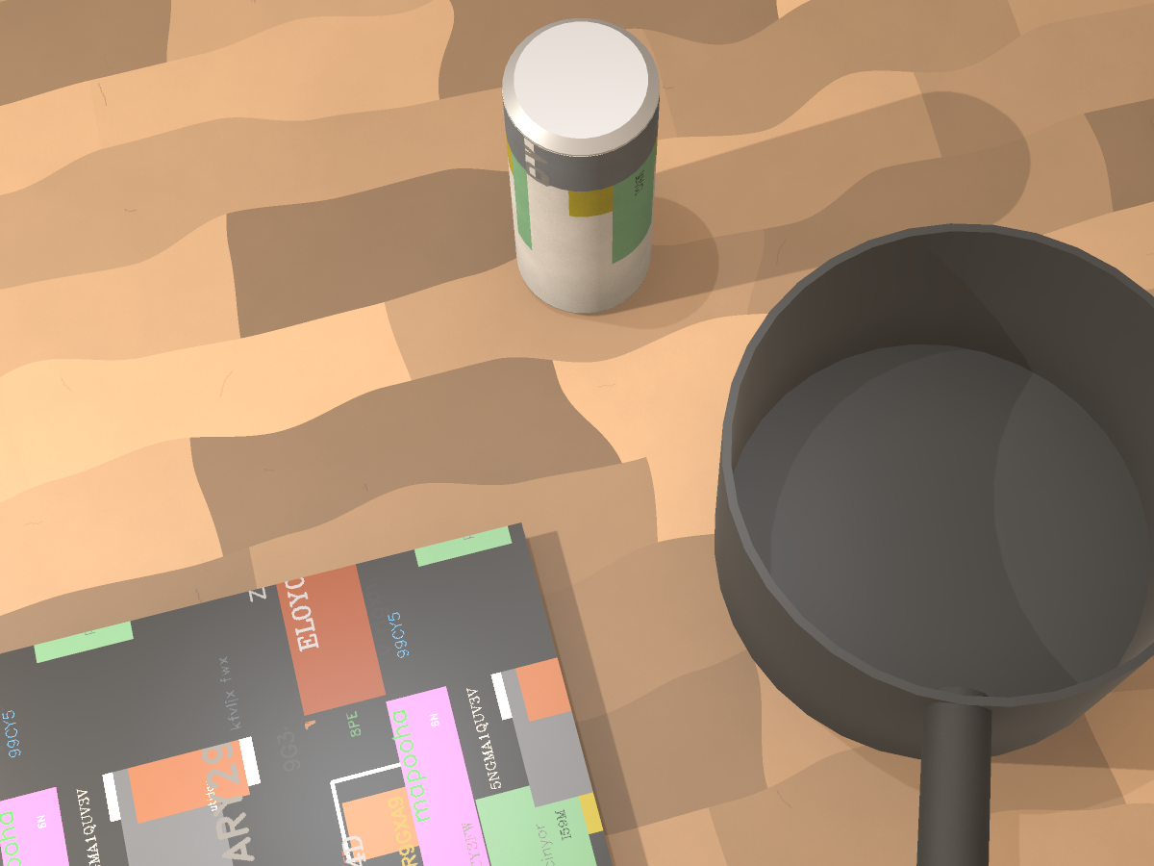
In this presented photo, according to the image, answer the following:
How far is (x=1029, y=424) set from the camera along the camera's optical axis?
2.470 ft

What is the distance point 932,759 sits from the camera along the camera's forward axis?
617mm

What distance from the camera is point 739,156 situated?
31.52 inches

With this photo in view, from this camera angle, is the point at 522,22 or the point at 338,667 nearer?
the point at 338,667

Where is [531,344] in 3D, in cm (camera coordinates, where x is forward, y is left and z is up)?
(77.2, 1.8, 3.4)

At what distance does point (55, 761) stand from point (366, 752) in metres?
0.110

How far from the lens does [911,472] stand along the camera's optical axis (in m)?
0.747

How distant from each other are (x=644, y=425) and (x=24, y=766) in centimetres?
25.9

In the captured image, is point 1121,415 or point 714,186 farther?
point 714,186

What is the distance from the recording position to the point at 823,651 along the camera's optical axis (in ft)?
2.081

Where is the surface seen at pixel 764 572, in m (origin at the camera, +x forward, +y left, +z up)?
(0.638, -0.060, -0.045)

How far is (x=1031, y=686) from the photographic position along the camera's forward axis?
716mm

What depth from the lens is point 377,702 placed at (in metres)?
0.706

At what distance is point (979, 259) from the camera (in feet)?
2.295

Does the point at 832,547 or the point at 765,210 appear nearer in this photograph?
the point at 832,547

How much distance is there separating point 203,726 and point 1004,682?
289 mm

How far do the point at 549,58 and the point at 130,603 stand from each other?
25.6 cm

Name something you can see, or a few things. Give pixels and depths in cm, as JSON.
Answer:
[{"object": "can", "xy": [582, 162], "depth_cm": 65.8}]
